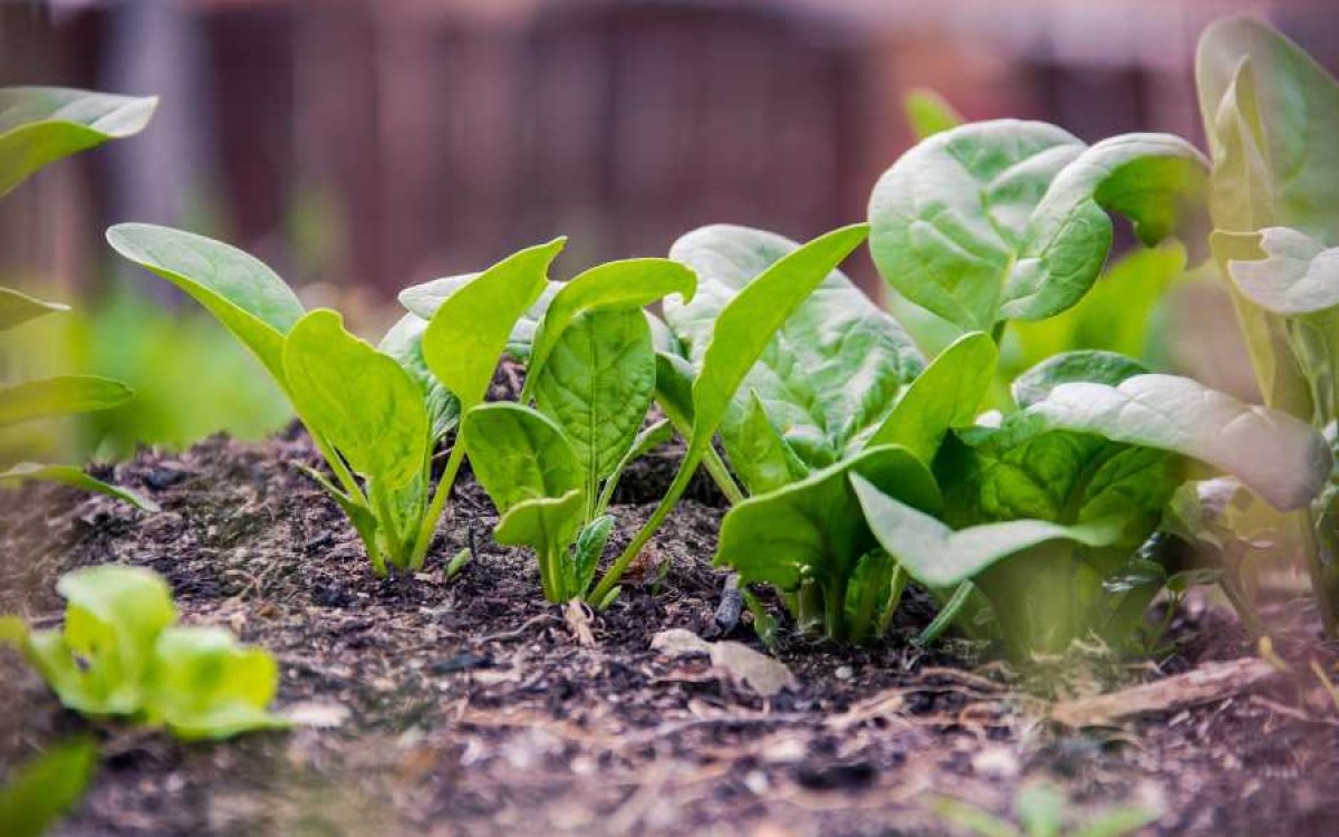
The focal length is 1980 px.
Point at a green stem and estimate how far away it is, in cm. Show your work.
Pixel: (648, 525)
Endpoints: (595, 603), (701, 453)
Size in pixels = √((701 - 595)² + (603 - 453)²) = 184 px
Real size ≈ 4.4 cm
Distance = focal length × real size / size in pixels = 1980 × 4.4 / 184 = 47.3 cm
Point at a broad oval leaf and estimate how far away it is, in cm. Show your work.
Pixel: (1019, 215)
Endpoints: (872, 250), (1204, 170)
Size in pixels = √((1204 - 872)² + (250 - 170)²) = 342 px
Real size ≈ 8.7 cm
Distance = focal length × real size / size in pixels = 1980 × 8.7 / 342 = 50.4 cm
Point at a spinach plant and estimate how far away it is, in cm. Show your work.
Pixel: (360, 376)
Endpoints: (123, 223), (461, 441)
Size in pixels = √((461 - 123)² + (441 - 223)²) = 402 px
Real size ≈ 9.4 cm
Distance = focal length × real size / size in pixels = 1980 × 9.4 / 402 = 46.3 cm
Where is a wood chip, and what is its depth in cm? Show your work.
Pixel: (1166, 692)
Endpoints: (1051, 717), (1273, 669)
Size in pixels = √((1273 - 1051)² + (717 - 669)²) = 227 px
Real size ≈ 5.1 cm
Distance = focal length × real size / size in pixels = 1980 × 5.1 / 227 = 44.5 cm
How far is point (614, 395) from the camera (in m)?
0.478
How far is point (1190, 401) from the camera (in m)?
0.432
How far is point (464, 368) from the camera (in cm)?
46.1
